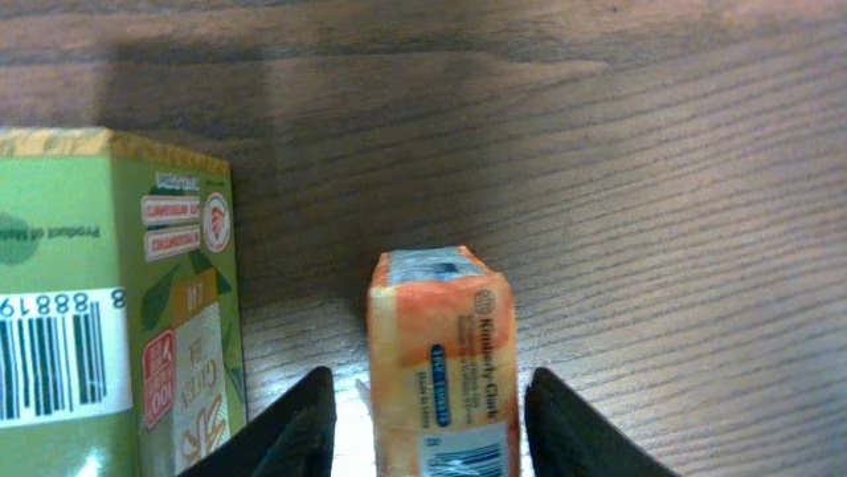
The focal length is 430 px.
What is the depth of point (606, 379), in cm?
13.1
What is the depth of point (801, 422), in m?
0.139
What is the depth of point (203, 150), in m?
0.114
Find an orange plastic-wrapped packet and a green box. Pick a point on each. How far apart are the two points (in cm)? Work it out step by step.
Orange plastic-wrapped packet: pixel (442, 330), depth ≈ 7.1 cm
Green box: pixel (122, 369), depth ≈ 6.3 cm
Offset across the image ≈ 4.8 cm
Depth offset = 7.1 - 6.3 = 0.8 cm
Straight-line distance = √(offset across the image² + depth offset²) = √(4.8² + 0.8²) = 4.9 cm
